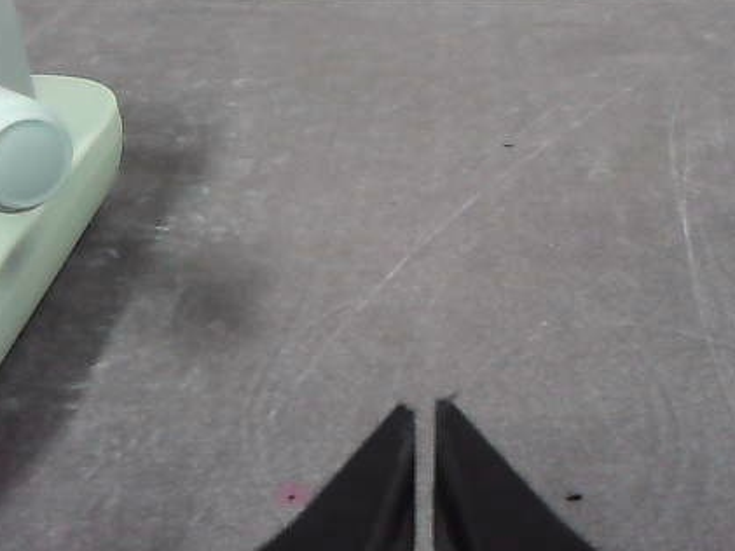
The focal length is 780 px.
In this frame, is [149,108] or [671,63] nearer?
[149,108]

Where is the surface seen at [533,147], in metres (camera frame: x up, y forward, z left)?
(0.073, 0.442, -0.095)

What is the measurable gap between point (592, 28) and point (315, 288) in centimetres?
38.2

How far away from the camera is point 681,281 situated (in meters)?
0.338

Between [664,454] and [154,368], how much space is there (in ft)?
0.611

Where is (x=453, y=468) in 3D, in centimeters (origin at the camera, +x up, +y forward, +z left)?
(-2.4, 9.9, -1.1)

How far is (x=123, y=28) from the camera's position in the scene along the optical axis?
0.612m

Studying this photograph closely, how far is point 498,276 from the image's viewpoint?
0.344 metres

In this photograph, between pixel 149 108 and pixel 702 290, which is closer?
pixel 702 290

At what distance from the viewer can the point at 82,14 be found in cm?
64.1

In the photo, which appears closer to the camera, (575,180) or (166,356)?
(166,356)

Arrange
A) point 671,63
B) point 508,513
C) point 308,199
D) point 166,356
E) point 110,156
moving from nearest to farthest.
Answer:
1. point 508,513
2. point 166,356
3. point 110,156
4. point 308,199
5. point 671,63

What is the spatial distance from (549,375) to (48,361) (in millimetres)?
189

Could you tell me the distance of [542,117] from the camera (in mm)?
473

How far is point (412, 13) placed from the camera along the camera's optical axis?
63.7 cm

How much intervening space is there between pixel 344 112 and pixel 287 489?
0.282m

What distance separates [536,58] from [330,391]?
354 millimetres

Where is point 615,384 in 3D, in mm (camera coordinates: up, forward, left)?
(-41, 289, -92)

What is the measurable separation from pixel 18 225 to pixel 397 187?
0.611ft

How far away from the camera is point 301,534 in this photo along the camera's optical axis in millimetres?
85

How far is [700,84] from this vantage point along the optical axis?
1.669 feet

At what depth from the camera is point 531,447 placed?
0.267 m

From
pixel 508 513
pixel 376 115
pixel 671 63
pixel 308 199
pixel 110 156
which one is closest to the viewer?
pixel 508 513
